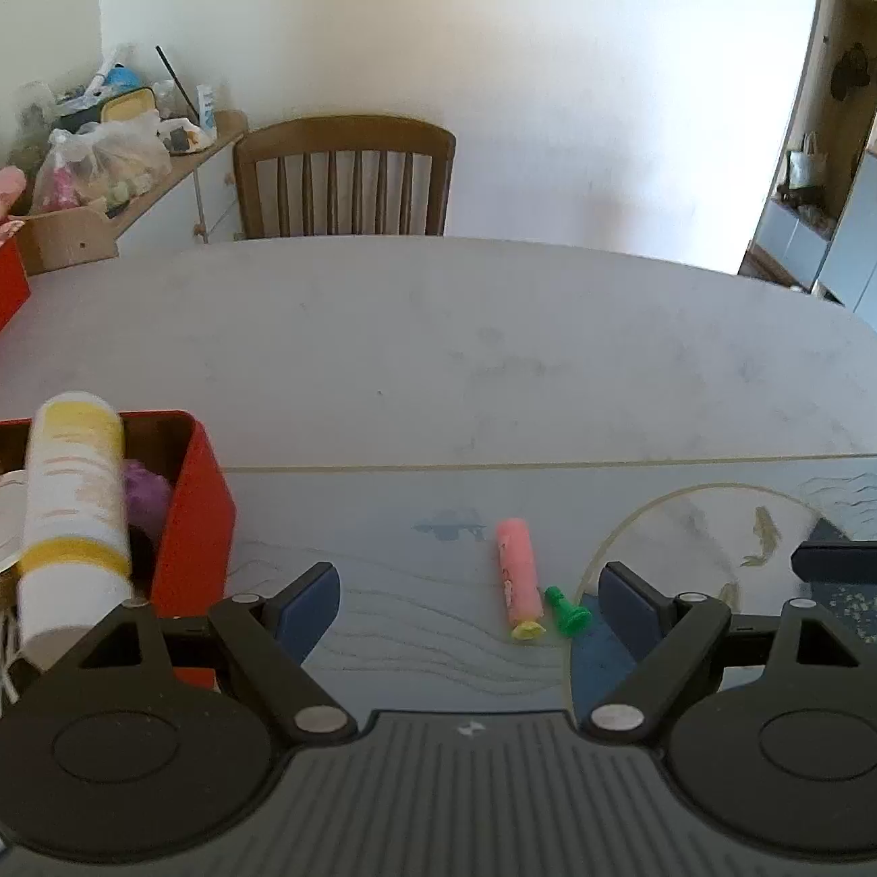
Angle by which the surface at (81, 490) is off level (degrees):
35
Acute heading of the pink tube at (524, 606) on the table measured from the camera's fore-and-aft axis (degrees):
4
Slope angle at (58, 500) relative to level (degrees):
15
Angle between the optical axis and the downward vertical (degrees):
43
